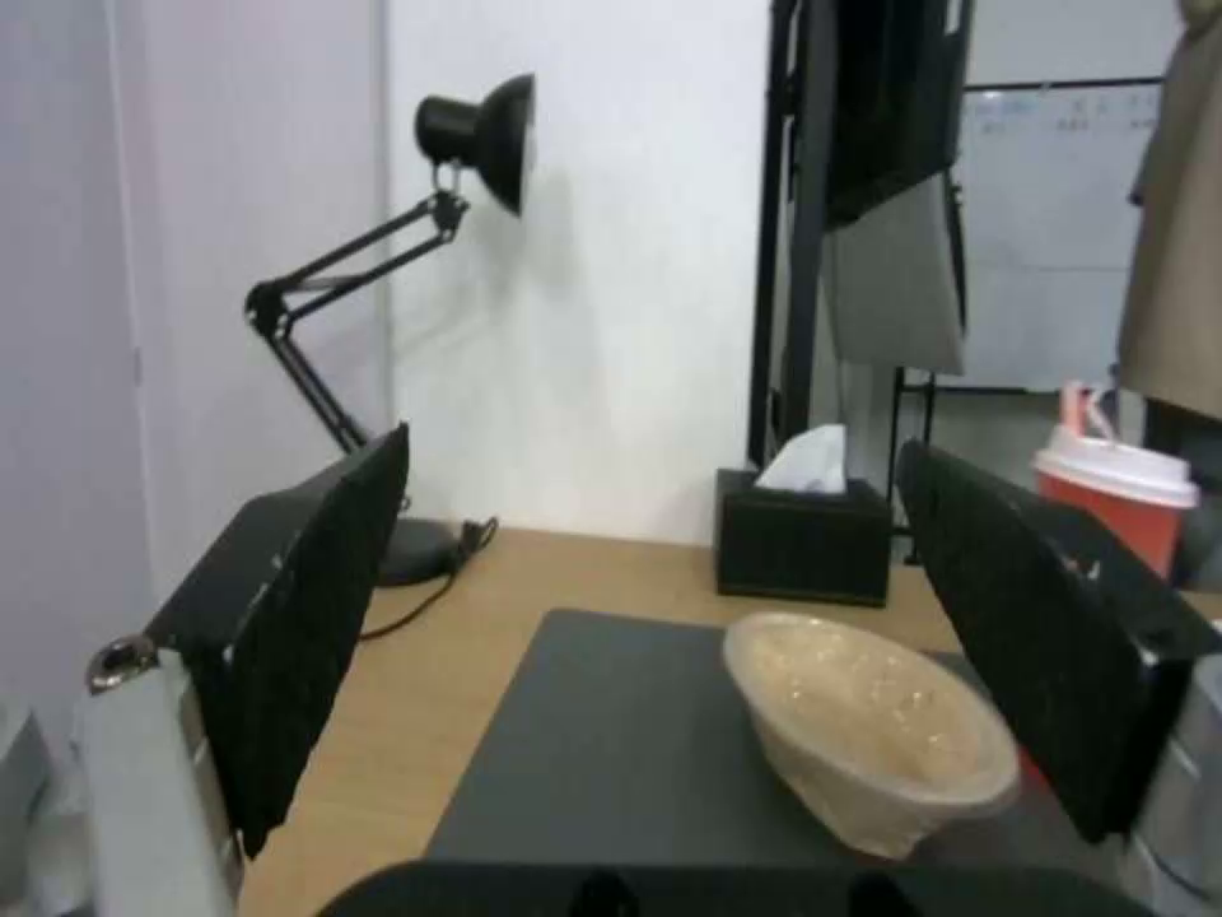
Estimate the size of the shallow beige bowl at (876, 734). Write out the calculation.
Actual size ≈ 19.5 cm
Edge pixels: (756, 614), (961, 818)
Apparent size = √((961 − 756)² + (818 − 614)²) = 289 px
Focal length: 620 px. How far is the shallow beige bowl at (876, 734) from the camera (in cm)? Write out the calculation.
Distance = focal length × actual size / apparent size = 620 × 19.5 / 289 = 41.8 cm
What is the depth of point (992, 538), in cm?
10.1
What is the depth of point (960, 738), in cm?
40.2
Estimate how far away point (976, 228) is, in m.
2.46
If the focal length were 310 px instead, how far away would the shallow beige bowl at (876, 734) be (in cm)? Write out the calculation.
Distance = focal length × actual size / apparent size = 310 × 19.5 / 289 = 20.9 cm
